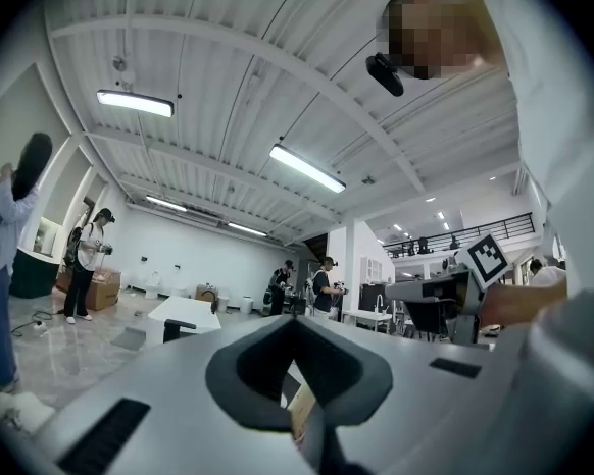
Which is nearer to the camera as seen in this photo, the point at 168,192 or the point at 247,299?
the point at 168,192

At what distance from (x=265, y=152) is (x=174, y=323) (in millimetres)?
2312

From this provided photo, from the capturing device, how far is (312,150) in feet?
6.507

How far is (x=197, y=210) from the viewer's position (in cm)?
396.1

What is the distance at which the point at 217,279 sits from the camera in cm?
410.4

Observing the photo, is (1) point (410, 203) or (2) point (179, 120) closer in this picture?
(2) point (179, 120)

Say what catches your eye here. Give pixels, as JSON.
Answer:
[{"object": "pack", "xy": [300, 414]}]

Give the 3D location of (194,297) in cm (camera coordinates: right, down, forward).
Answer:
(-291.8, 168.8, 371.8)

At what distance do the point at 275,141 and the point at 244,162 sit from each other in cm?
71.7

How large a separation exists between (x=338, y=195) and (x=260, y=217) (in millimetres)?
2322

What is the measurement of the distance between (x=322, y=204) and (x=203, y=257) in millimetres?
3552

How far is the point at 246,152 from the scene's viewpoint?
2.111 meters

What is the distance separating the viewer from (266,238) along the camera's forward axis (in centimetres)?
482.0

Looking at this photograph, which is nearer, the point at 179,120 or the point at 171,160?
the point at 179,120

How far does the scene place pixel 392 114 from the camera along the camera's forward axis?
4.225 ft

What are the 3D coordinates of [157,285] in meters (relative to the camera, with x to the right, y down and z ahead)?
(-3.830, 1.308, 3.244)

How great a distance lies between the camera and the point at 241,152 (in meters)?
2.111

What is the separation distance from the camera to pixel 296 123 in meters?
1.617
